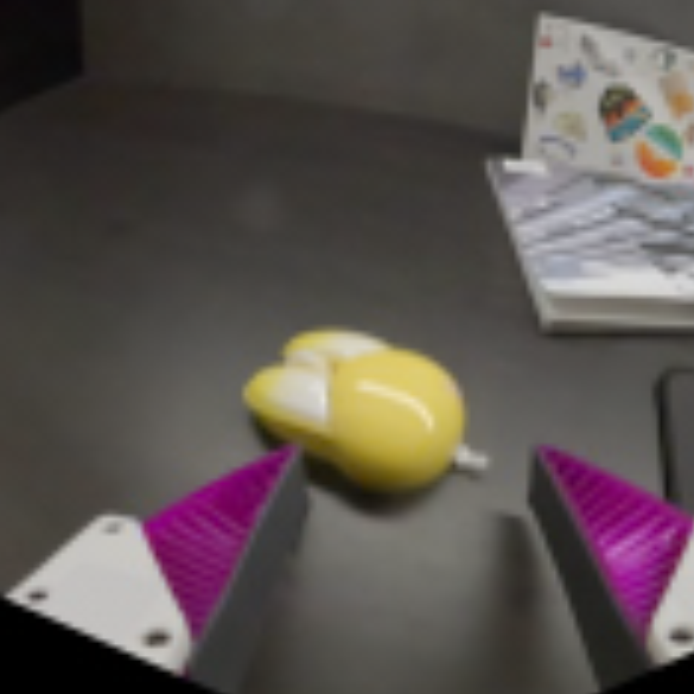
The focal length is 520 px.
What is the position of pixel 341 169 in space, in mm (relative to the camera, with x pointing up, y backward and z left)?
(156, -440, 7)

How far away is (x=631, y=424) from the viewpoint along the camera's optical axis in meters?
0.237

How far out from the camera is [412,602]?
0.177 metres

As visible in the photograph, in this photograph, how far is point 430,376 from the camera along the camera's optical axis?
21.3 cm

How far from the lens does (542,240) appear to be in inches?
13.46

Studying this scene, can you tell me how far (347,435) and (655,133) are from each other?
45.8 cm

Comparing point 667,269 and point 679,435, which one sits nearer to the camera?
point 679,435

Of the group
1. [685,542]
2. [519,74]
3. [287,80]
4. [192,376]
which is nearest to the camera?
[685,542]

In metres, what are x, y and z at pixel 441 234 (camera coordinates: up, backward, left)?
(0.081, -0.365, -0.068)

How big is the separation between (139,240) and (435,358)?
223 mm

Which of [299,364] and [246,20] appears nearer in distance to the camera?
[299,364]

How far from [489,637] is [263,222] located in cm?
30.6

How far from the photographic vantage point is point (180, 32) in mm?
590

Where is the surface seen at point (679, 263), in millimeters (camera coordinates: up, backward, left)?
(53, -324, -244)

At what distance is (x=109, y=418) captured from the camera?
0.232 meters

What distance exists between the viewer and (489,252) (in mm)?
350

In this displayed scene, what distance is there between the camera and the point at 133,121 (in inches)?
20.83

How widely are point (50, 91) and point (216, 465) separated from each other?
2.382ft

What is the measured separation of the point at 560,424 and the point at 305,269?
0.180m

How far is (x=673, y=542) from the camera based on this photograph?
9.1cm

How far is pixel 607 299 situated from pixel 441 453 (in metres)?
0.156

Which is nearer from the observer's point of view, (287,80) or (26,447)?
(26,447)

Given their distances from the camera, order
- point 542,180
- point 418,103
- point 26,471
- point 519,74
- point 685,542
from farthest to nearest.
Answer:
point 418,103 → point 519,74 → point 542,180 → point 26,471 → point 685,542
